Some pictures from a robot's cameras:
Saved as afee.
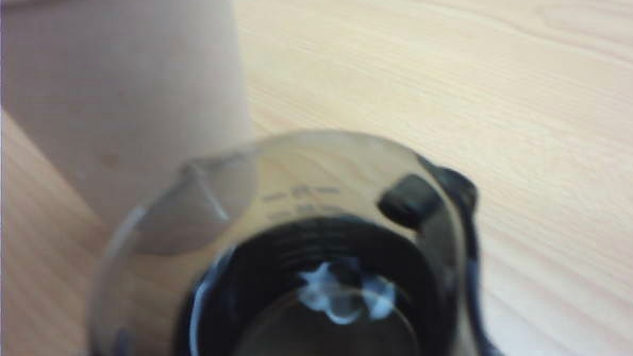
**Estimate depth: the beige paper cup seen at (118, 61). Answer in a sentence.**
The camera is 108 millimetres from the beige paper cup seen at (118, 61).

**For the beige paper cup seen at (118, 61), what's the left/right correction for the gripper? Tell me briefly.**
Something like 43 millimetres left.

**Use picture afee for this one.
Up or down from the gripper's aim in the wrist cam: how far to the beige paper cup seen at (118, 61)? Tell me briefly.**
Roughly 43 millimetres up.

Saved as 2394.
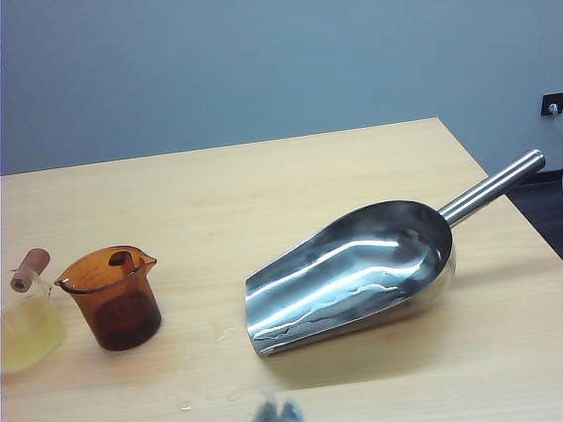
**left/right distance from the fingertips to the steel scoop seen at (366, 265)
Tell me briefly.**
Roughly 40 millimetres right.

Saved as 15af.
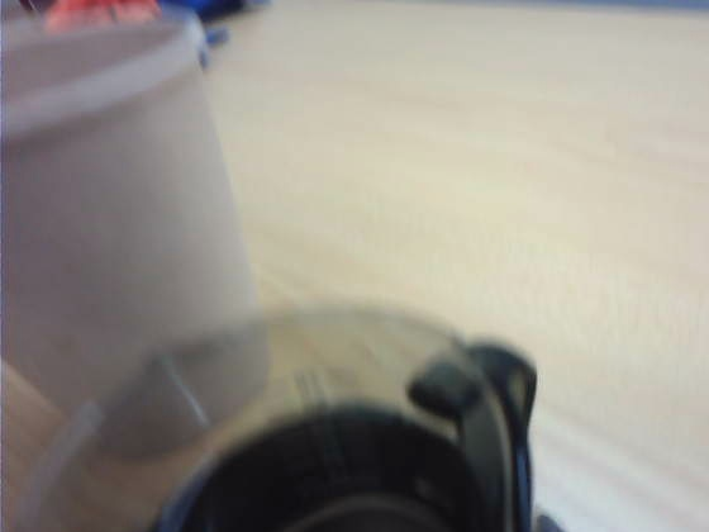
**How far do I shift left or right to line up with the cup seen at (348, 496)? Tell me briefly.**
About 7 millimetres left.

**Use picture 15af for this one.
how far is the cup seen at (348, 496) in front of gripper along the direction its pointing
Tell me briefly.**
Something like 34 millimetres.

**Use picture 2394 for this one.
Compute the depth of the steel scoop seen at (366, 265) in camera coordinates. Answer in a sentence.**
It's about 360 millimetres away.

